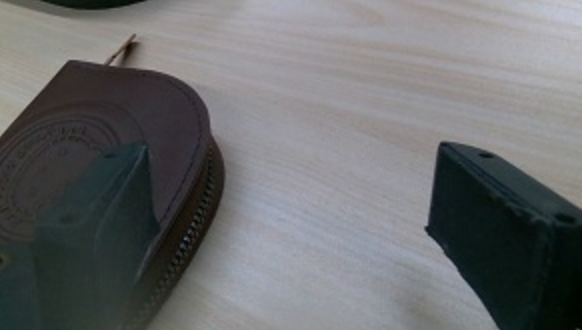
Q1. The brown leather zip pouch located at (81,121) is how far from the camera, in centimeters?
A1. 15.0 centimeters

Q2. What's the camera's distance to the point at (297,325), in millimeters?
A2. 134 millimeters

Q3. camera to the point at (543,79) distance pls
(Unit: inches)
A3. 6.6 inches

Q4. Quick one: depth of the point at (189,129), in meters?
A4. 0.143 meters

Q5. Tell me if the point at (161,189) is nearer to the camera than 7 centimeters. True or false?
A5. false

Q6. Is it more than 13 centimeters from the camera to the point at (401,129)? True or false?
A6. true

